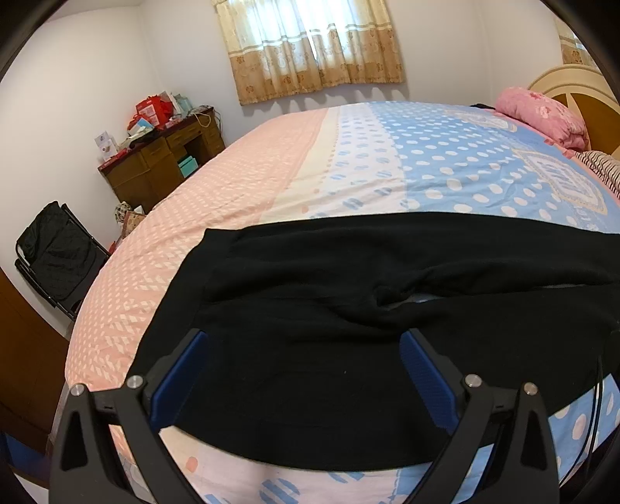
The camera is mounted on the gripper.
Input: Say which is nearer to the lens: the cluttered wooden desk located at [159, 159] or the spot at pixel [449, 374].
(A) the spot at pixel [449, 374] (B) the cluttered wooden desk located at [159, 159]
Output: (A)
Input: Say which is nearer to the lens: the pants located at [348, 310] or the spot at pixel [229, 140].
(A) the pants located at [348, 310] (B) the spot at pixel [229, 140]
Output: (A)
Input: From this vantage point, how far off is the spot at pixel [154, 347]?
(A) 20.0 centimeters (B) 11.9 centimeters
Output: (A)
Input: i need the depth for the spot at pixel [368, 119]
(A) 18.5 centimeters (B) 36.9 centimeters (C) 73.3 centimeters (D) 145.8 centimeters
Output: (C)
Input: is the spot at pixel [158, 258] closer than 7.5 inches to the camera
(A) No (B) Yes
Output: (A)
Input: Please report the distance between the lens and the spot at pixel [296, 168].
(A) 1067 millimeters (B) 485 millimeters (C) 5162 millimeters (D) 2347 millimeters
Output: (B)
